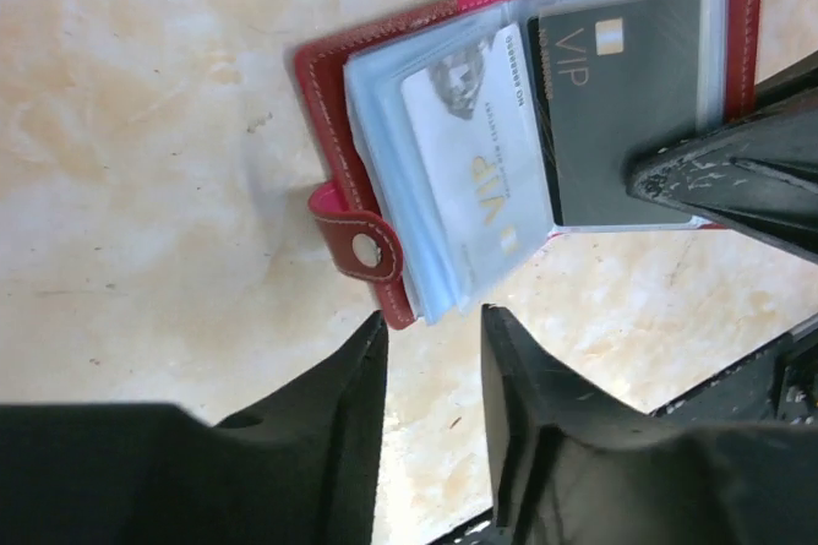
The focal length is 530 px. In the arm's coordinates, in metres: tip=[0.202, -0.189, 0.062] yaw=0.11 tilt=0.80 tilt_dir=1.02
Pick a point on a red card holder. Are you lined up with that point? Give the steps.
Red card holder: at (358, 233)
Where the gripper would land if it went straight down: (377, 280)
Gap right in the picture ≈ -0.016 m
Gap up in the picture ≈ 0.024 m
Picture right, in the arm's axes = (cos(yaw), sin(yaw)) = (cos(0.11), sin(0.11)) = (0.994, 0.110)
Picture up, in the arm's axes = (-sin(yaw), cos(yaw)) = (-0.110, 0.994)
Move = gap right × picture right + gap up × picture up = -0.016 × (0.994, 0.110) + 0.024 × (-0.110, 0.994) = (-0.019, 0.022) m
Goal = tip + move = (0.202, -0.189) + (-0.019, 0.022) = (0.183, -0.167) m
Distance to move = √((-0.019)² + 0.022²) = 0.029 m
Lined up (within 0.02 m)? 0.029 ≥ 0.02, so no
